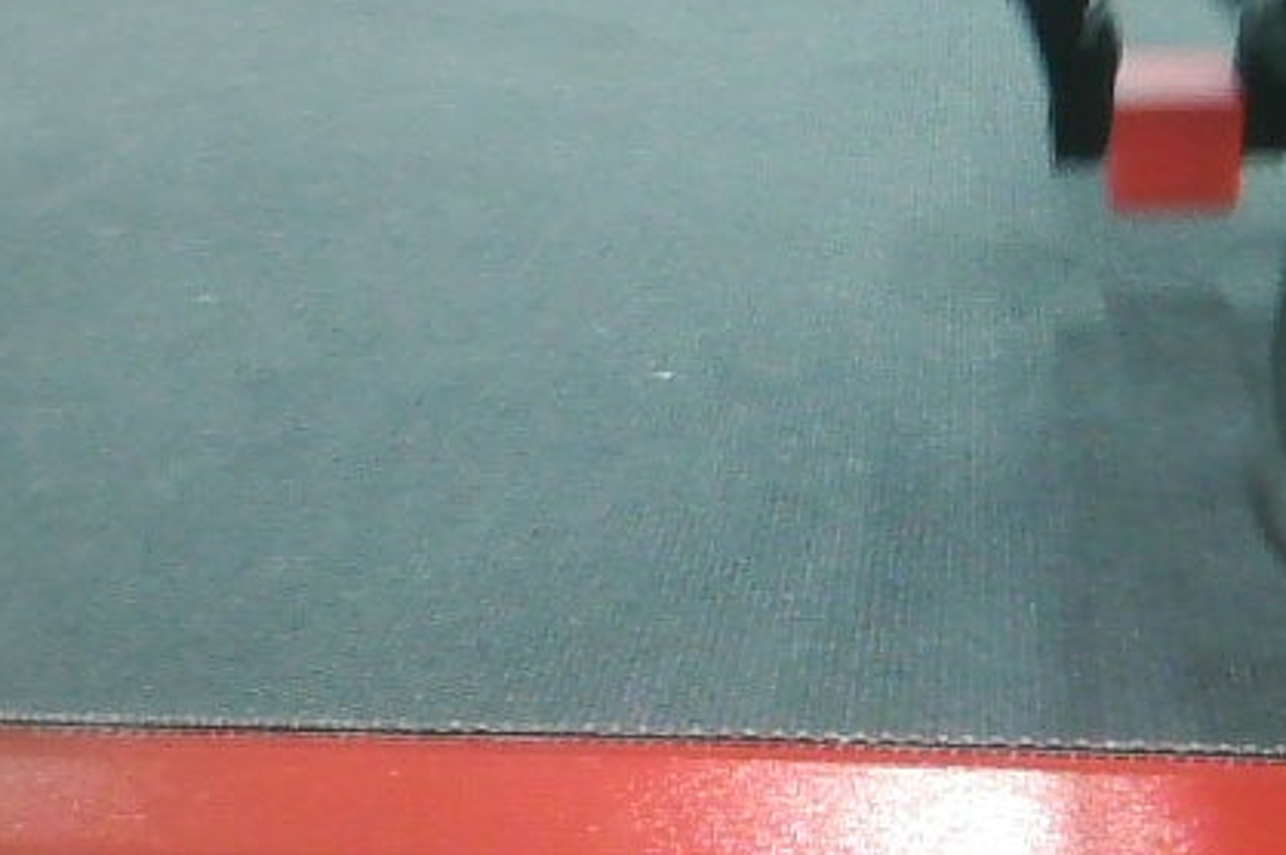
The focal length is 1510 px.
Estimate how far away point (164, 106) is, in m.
0.645
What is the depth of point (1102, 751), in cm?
26.8
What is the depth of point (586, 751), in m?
0.274
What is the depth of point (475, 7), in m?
0.780
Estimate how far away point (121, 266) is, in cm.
48.3
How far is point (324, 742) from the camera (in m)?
0.277
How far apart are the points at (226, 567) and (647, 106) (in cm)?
35.3
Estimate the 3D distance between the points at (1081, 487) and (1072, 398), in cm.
4.0
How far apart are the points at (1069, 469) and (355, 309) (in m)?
0.225
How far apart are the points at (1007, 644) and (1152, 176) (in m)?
0.166
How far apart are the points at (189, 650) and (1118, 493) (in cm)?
19.8
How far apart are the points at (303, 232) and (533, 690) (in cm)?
27.1
